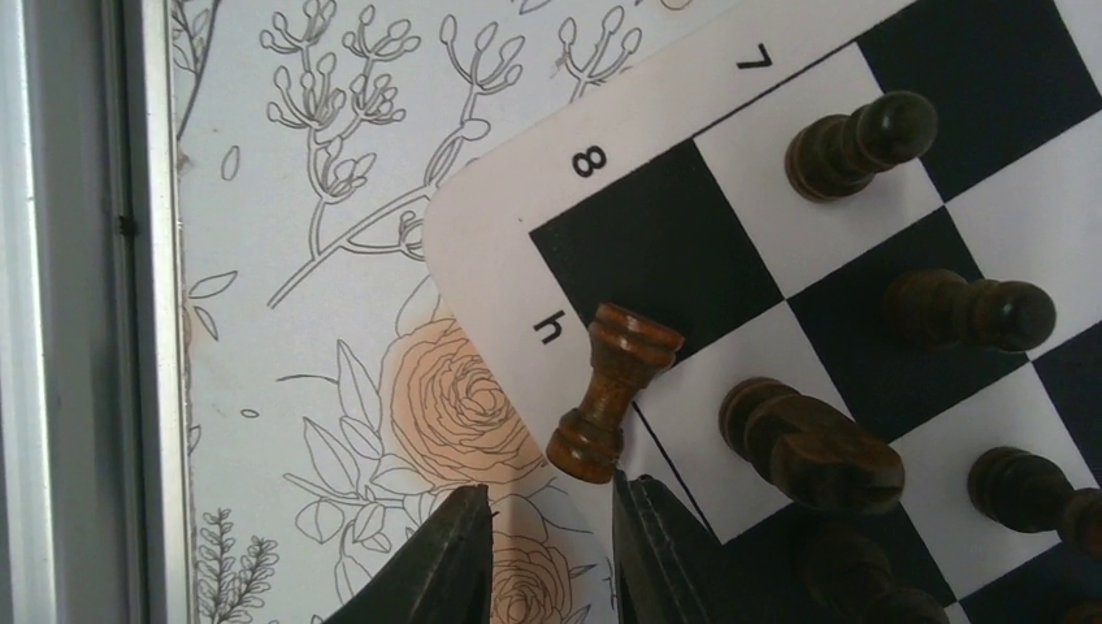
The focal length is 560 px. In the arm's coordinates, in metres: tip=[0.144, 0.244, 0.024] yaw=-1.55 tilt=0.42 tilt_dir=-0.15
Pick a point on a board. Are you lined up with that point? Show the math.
Board: pixel (633, 207)
Where the gripper would land: (559, 480)
Gap right in the image ≈ 0.015 m
Gap up in the image ≈ 0.055 m
Image right, in the arm's axes = (cos(yaw), sin(yaw)) = (cos(-1.55), sin(-1.55)) = (0.021, -1.000)
Image up, in the arm's axes = (-sin(yaw), cos(yaw)) = (1.000, 0.021)
Move = gap right × image right + gap up × image up = 0.015 × (0.021, -1.000) + 0.055 × (1.000, 0.021) = (0.055, -0.014) m
Goal = tip + move = (0.144, 0.244) + (0.055, -0.014) = (0.199, 0.230) m
Distance to move = √(0.055² + (-0.014)²) = 0.057 m
Lined up (within 0.02 m)? 0.057 ≥ 0.02, so no
